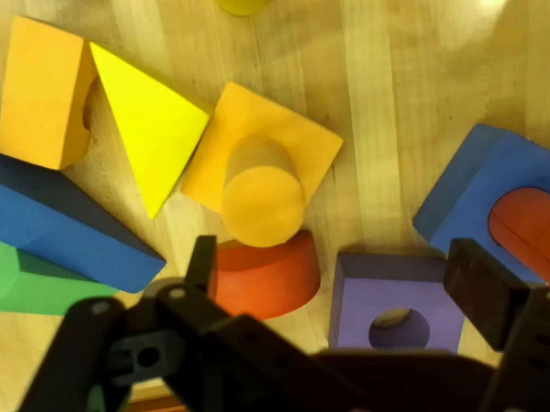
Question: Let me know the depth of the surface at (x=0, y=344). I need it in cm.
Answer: approx. 32.2 cm

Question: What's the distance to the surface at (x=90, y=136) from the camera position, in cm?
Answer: approx. 26.9 cm

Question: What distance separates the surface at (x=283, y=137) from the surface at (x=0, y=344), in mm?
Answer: approx. 277 mm

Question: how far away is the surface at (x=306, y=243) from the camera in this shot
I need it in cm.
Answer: approx. 27.6 cm

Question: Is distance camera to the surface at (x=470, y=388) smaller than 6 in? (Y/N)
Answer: Y

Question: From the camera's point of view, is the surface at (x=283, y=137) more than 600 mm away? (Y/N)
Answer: N

